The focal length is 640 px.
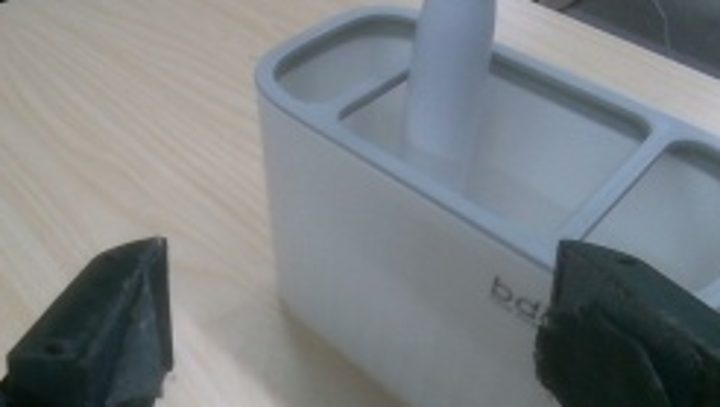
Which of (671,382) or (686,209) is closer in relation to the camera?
(671,382)

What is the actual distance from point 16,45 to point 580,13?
1.77m

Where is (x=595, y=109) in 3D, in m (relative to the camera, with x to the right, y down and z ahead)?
(0.073, -0.029, 0.208)

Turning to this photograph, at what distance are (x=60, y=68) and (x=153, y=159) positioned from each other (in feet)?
0.39

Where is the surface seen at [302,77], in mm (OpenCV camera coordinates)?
(-20, -44, 224)

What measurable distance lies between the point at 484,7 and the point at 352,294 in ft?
0.33

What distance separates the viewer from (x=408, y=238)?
0.598ft

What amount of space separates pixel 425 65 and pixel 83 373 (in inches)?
6.02

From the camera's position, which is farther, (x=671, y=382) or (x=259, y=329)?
(x=259, y=329)

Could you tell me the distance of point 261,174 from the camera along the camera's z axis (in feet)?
1.10

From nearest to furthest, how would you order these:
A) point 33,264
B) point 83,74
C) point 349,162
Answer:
1. point 349,162
2. point 33,264
3. point 83,74

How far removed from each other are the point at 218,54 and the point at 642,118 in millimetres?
292

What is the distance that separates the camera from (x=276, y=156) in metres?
0.21

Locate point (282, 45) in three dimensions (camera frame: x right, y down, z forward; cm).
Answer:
(-2.7, -5.3, 21.7)

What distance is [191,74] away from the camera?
40.0cm

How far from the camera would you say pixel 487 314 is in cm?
17.7

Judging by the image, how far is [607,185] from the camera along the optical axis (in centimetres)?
17.4

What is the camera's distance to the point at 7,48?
0.42 metres

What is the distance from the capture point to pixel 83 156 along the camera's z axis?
0.34m

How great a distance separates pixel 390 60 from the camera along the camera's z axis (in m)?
0.25

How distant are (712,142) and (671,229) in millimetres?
29

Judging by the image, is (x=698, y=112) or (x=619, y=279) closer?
(x=619, y=279)

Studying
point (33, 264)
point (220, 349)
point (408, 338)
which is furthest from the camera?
point (33, 264)
